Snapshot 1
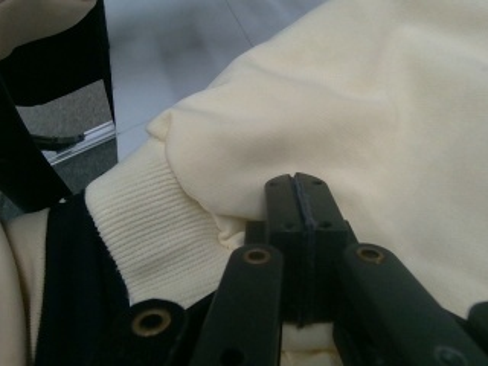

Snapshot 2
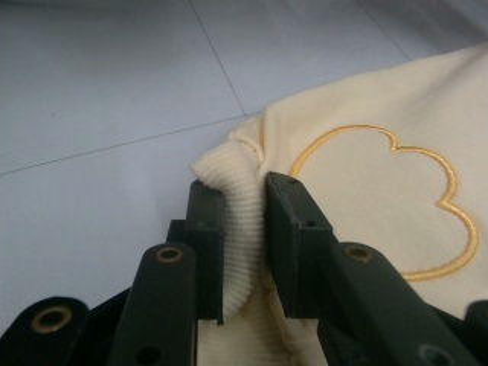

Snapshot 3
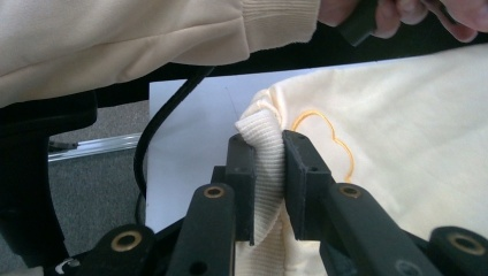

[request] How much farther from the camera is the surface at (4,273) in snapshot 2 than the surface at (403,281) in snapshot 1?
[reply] 45 millimeters
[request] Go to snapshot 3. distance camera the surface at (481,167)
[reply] 260 millimeters
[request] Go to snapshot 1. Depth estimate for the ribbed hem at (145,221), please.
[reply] 121 millimeters
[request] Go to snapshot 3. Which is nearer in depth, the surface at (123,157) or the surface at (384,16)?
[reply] the surface at (384,16)
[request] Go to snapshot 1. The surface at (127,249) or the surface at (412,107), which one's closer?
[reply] the surface at (127,249)
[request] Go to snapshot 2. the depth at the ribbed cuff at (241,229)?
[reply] 87 millimeters
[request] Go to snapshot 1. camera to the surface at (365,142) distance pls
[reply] 136 millimeters
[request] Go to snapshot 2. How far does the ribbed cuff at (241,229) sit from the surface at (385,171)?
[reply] 46 millimeters
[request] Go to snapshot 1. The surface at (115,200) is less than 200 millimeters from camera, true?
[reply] yes
